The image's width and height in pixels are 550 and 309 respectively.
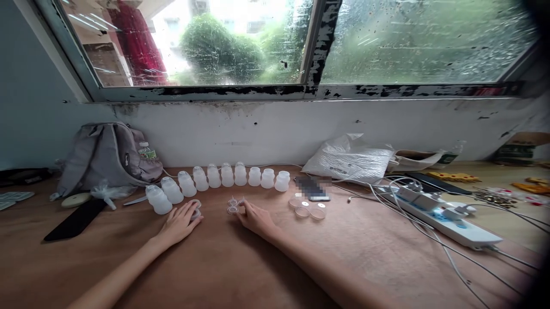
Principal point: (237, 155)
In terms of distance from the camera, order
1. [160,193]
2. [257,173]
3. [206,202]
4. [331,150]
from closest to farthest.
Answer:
[160,193] < [206,202] < [257,173] < [331,150]

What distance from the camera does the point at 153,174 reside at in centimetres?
61.6

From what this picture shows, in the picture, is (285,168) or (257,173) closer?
(257,173)

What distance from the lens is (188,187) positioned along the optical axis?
50.1 centimetres

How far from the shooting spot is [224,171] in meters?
0.538

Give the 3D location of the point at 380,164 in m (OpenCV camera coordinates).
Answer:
(0.571, 0.050, 0.545)

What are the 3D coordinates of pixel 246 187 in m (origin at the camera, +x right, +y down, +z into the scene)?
(0.038, 0.180, 0.560)

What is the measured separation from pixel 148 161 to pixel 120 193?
0.189 m

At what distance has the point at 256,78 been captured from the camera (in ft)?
18.738

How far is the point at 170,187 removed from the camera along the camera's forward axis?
457 mm

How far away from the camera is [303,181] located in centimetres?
58.7

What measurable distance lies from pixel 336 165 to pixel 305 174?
13.6 centimetres

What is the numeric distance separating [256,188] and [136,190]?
19.41 inches

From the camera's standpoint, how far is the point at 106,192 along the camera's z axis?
50.8 cm

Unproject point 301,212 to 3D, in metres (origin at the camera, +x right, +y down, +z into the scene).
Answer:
(0.202, 0.243, 0.433)

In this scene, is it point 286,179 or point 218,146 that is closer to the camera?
point 286,179

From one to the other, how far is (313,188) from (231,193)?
1.087 ft

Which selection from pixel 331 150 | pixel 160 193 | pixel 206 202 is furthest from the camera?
pixel 331 150

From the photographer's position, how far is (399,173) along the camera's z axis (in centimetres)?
64.8

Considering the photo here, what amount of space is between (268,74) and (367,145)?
6.241m

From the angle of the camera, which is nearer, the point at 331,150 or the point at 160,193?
the point at 160,193

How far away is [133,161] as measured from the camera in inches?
22.29

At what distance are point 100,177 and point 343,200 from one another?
37.09 inches
